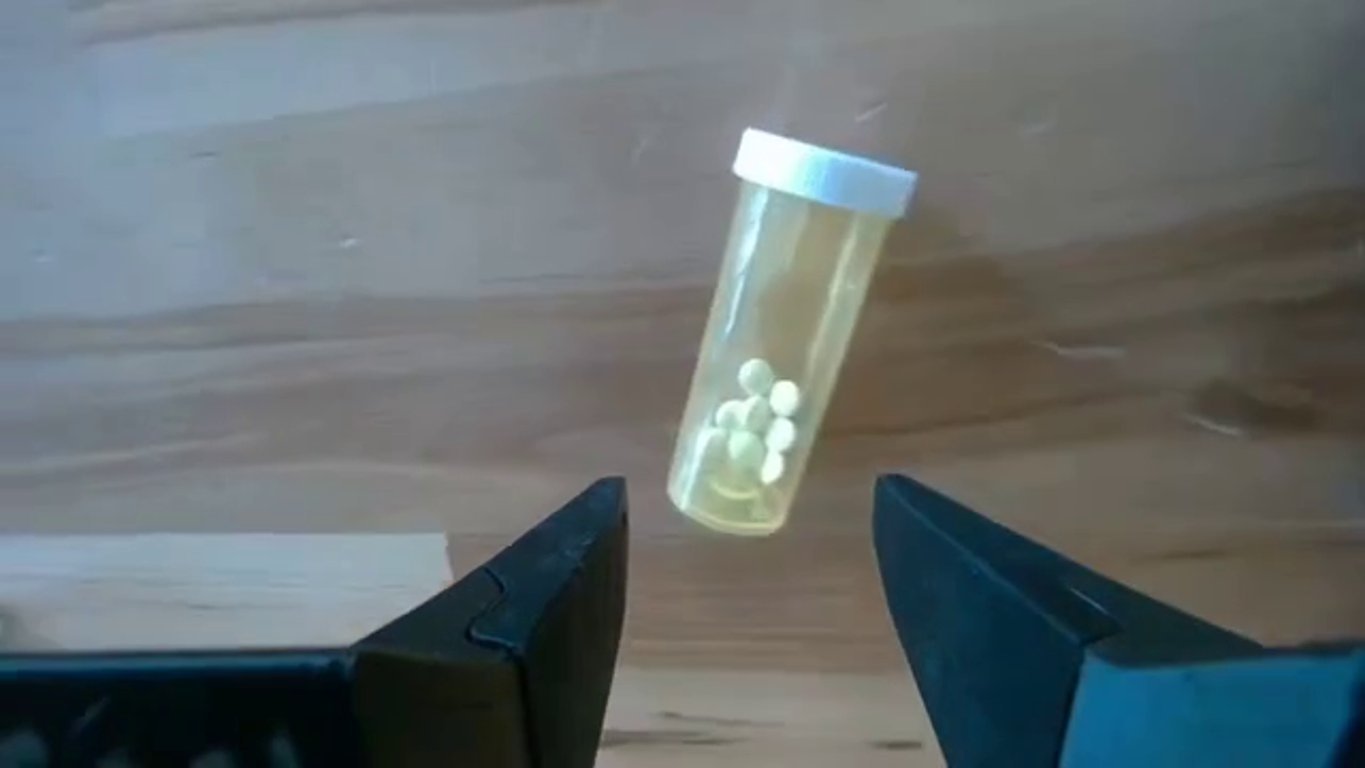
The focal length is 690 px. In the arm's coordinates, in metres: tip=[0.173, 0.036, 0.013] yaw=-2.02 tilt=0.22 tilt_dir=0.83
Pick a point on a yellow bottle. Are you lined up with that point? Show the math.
Yellow bottle: at (777, 331)
Where the gripper would land: (773, 464)
Offset right in the picture ≈ 0.000 m
Offset up in the picture ≈ 0.023 m
Picture right, in the arm's axes = (cos(yaw), sin(yaw)) = (cos(-2.02), sin(-2.02)) = (-0.434, -0.901)
Picture up, in the arm's axes = (-sin(yaw), cos(yaw)) = (0.901, -0.434)
Move = offset right * picture right + offset up * picture up = 0.000 * (-0.434, -0.901) + 0.023 * (0.901, -0.434) = (0.021, -0.010) m
New position = tip + move = (0.173, 0.036) + (0.021, -0.010) = (0.194, 0.026) m
Length of the move = sqrt(0.021^2 + (-0.010)^2) = 0.023 m
Lined up (within 0.02 m)? 0.023 >= 0.02, so no
